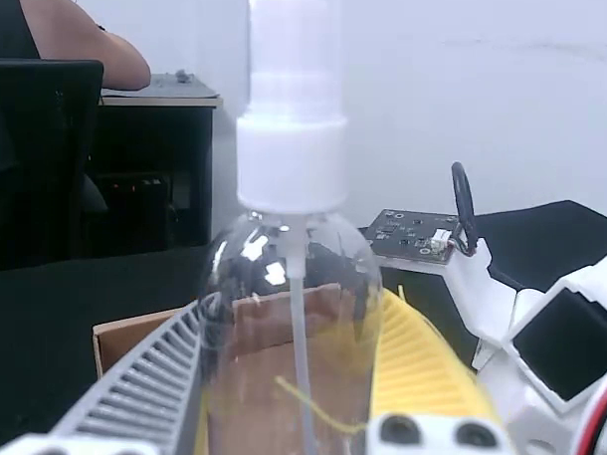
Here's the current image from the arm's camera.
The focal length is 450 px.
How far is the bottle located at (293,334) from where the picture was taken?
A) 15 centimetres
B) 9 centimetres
B)
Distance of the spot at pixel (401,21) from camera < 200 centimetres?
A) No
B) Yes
B)
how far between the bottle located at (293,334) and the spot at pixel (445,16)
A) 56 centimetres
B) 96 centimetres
B)
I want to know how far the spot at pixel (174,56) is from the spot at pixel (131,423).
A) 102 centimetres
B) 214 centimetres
B)
